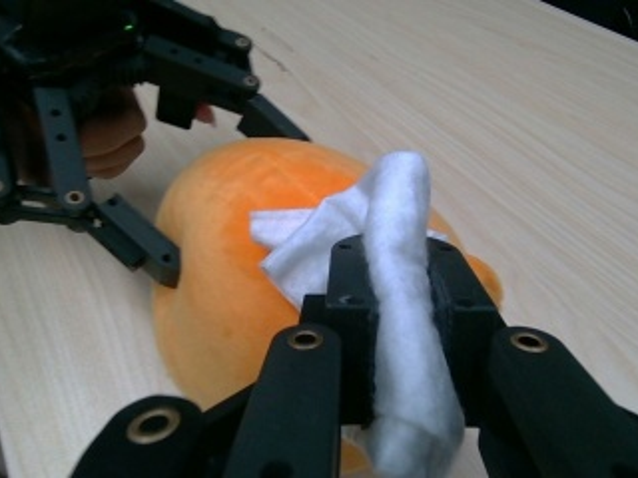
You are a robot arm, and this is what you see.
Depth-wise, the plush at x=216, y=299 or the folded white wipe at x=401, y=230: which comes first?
The folded white wipe
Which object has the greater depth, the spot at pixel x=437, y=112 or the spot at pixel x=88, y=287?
The spot at pixel x=437, y=112
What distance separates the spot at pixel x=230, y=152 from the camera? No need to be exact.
0.17 m
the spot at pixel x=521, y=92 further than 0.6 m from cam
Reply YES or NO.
NO
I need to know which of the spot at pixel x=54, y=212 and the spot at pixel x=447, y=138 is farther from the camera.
The spot at pixel x=447, y=138
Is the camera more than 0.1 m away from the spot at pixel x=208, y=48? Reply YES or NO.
YES
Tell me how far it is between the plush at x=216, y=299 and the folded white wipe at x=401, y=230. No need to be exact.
0.06 m
